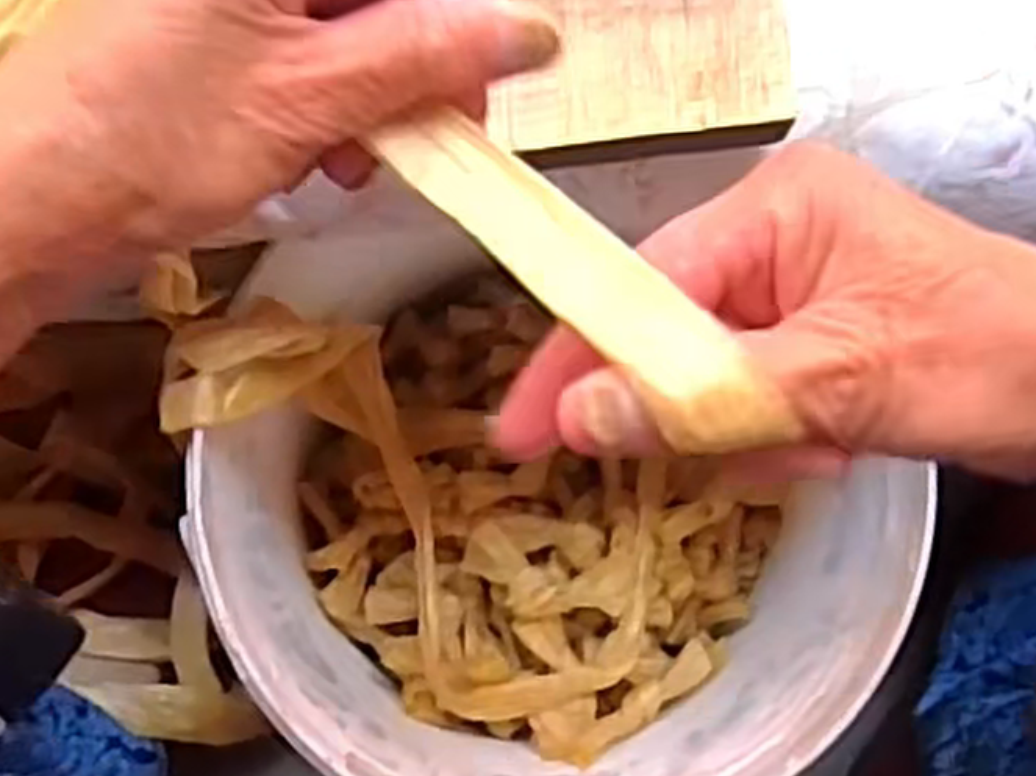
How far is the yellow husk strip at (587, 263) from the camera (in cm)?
23.9
